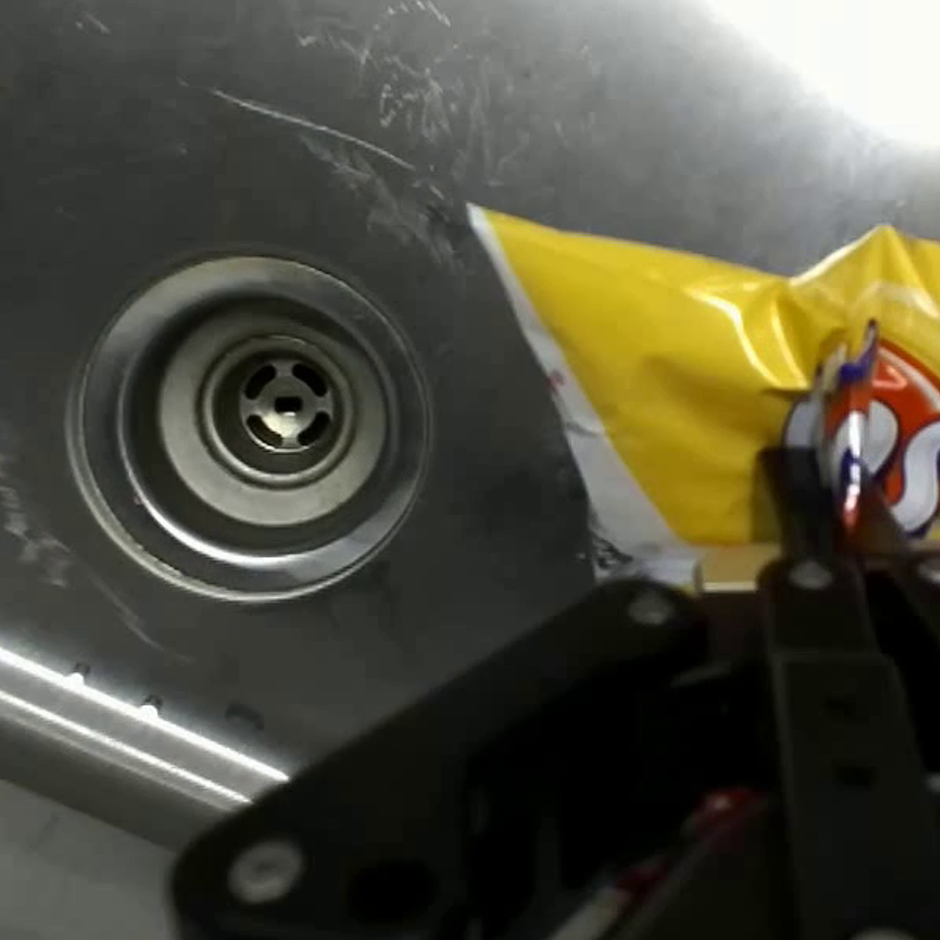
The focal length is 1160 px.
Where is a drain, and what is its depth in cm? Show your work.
Pixel: (252, 432)
Endpoints: (82, 383), (419, 470)
Apparent span = √((419 − 82)² + (470 − 383)²) = 348 px
Actual span ≈ 11.1 cm
Distance from the camera = focal length × actual span ÷ apparent span = 1160 × 11.1 ÷ 348 = 37.0 cm
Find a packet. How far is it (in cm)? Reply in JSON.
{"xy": [925, 361], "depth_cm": 15.9}
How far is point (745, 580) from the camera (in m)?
0.141
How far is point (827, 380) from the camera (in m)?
0.159
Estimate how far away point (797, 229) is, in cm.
37.2
